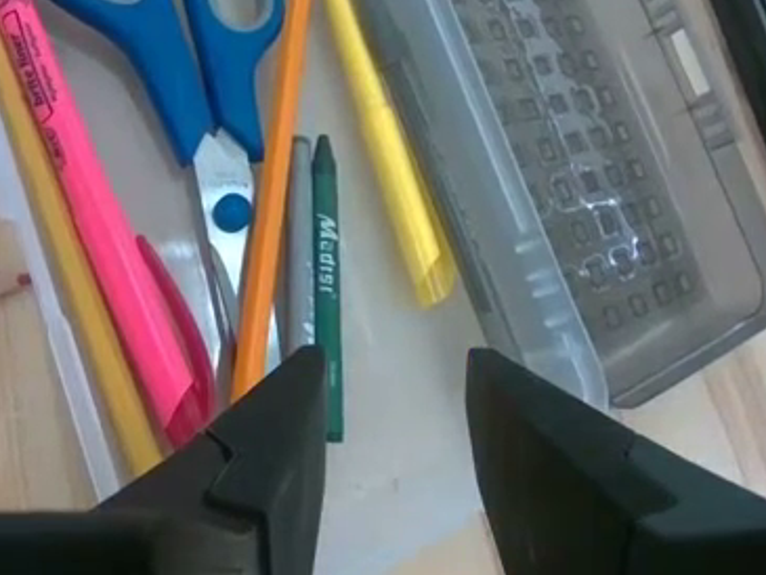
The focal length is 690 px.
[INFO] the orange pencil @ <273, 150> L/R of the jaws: left
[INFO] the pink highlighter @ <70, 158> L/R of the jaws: left
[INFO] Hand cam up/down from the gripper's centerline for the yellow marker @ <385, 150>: up
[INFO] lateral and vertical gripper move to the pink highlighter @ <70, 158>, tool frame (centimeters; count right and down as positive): (-7, -2)
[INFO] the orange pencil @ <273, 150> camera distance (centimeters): 19
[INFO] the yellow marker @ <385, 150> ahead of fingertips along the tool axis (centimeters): 11
